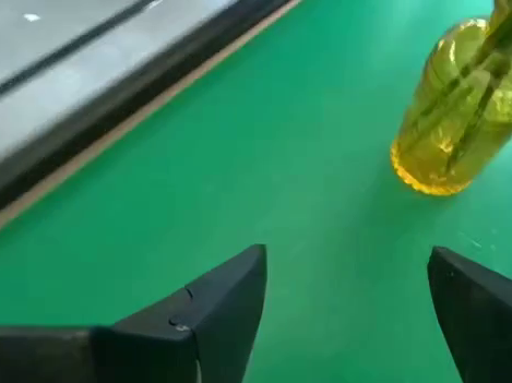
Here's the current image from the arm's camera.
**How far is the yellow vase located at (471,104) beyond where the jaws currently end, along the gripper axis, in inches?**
3.5 in

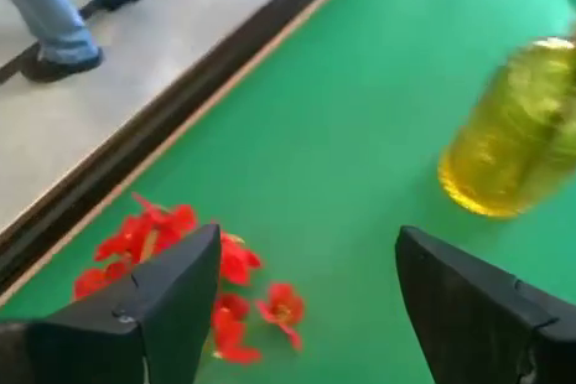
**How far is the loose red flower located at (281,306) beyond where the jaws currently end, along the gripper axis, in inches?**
4.1 in

